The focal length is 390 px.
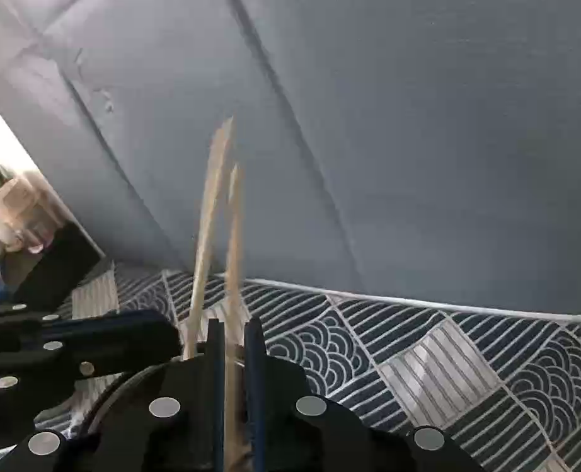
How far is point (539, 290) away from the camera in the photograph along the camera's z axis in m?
0.25

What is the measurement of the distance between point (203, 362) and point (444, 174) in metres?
0.18

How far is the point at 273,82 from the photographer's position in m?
0.22

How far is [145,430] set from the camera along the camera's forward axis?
6.7cm

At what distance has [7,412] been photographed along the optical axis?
76mm

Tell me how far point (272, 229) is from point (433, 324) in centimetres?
16.0

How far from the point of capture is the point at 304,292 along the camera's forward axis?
37.6 cm

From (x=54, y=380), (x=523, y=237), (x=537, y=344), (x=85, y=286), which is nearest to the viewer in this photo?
(x=54, y=380)

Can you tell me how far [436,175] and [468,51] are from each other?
8.1cm

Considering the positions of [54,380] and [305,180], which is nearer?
[54,380]

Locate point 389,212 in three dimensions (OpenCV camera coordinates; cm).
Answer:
(6.8, -1.6, 25.9)

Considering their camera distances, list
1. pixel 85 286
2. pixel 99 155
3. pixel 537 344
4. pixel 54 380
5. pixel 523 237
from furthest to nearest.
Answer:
pixel 85 286
pixel 99 155
pixel 537 344
pixel 523 237
pixel 54 380

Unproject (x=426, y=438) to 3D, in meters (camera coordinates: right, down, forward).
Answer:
(0.030, 0.042, 0.071)

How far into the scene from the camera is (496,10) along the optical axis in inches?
5.37

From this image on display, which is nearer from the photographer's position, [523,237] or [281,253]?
[523,237]

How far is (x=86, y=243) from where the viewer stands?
0.51m

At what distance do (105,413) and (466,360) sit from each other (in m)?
0.26

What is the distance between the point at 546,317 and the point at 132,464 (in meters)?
0.32

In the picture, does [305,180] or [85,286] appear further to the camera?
[85,286]

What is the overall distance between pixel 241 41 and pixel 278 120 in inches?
2.21

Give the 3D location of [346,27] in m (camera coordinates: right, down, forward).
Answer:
(0.032, -0.103, 0.173)

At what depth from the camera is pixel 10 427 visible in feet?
0.25

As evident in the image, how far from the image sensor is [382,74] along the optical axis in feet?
0.61
